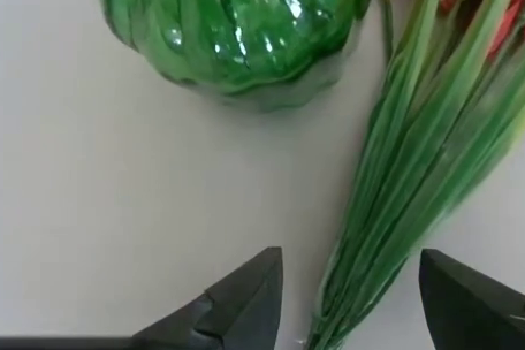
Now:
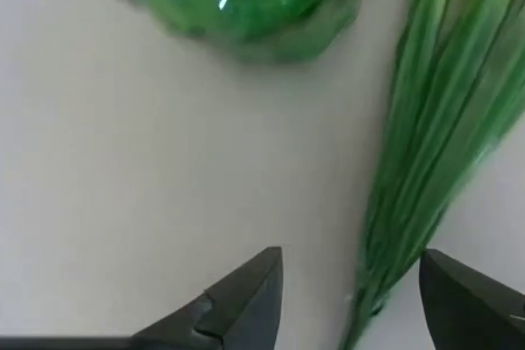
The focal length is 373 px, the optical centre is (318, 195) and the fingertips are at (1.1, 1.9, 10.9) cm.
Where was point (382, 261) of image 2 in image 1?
[339, 309]
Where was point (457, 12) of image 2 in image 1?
[425, 95]
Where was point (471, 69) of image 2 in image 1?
[433, 146]
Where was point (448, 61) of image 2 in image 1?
[415, 134]
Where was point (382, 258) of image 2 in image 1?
[339, 306]
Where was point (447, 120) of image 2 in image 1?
[408, 187]
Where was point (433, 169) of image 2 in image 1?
[392, 229]
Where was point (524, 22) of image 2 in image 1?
[482, 110]
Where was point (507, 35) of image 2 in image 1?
[466, 120]
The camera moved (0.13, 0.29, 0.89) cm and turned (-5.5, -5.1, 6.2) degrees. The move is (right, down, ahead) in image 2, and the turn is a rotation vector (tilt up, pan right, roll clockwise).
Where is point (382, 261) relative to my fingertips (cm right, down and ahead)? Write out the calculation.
In image 1: (339, 309)
Lens distortion: small
Corrected for the turn = (339, 309) rotated by (5.5, 5.1, -6.2) degrees = (382, 267)
Shift in y = 267 - 261 = 6 px, too small to triangulate
Depth ≈ 11.5 cm
Right of the camera = (x - centre x) * depth / focal length = (382 - 318) * 11.5 / 373 = 2.0 cm
Down from the camera = (y - centre y) * depth / focal length = (261 - 195) * 11.5 / 373 = 2.0 cm
Offset = (right, down, depth) - fingertips = (2.0, 2.0, 11.5) - (1.1, 1.9, 10.9) = (0.9, 0.1, 0.6) cm
If I closed now, would that point be between the fingertips? yes
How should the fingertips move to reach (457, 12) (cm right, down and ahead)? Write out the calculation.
In image 1: (425, 95)
Lens distortion: small
Corrected for the turn = (425, 95) rotated by (5.5, 5.1, -6.2) degrees = (452, 38)
Shift in y = 38 - 12 = 26 px
Pixels from centre = 38 - 195 = -157 px
Depth = (focal length * move down - pixels from centre * move ahead) / shift = (373 * 0.29 - (-157) * 0.89) / 26 = (108.17 - (-139.73)) / 26 = 247.9 / 26 = 9.5 cm
Right of the camera = (x - centre x) * depth / focal length = (457 - 318) * 9.5 / 373 = 3.5 cm
Down from the camera = (y - centre y) * depth / focal length = (12 - 195) * 9.5 / 373 = -4.7 cm
Offset = (right, down, depth) - fingertips = (3.5, -4.7, 9.5) - (1.1, 1.9, 10.9) = (2.4, -6.6, -1.4) cm
If I closed now, would that point be between the fingertips? no
